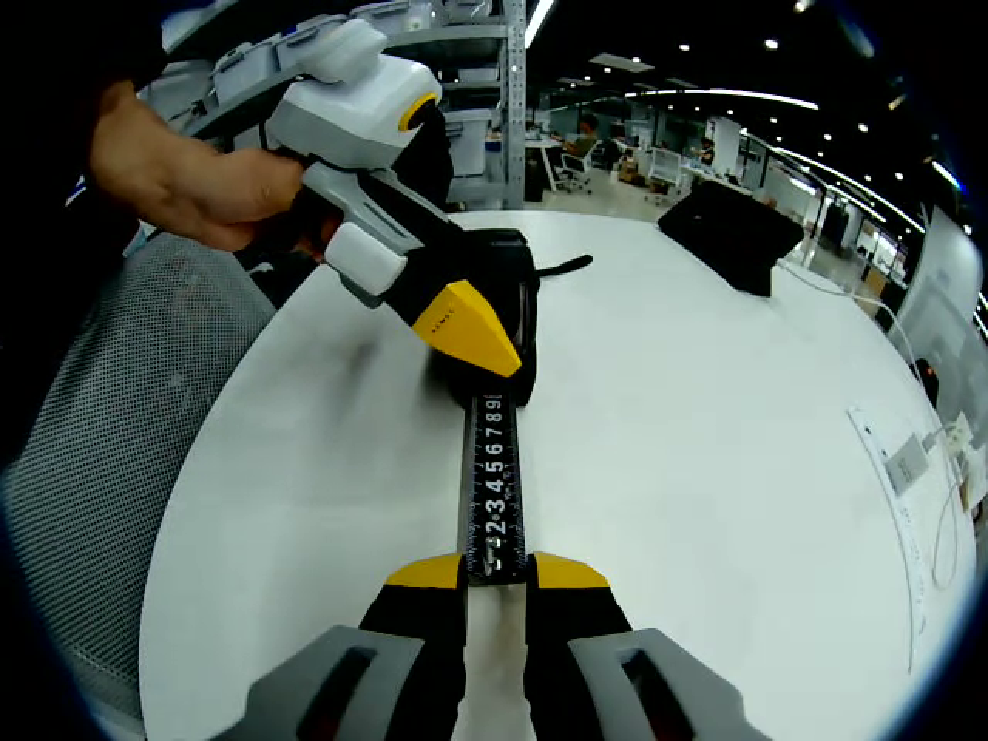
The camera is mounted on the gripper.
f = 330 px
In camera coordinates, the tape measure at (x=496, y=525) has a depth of twelve centimetres.
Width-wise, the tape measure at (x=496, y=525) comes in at two centimetres.
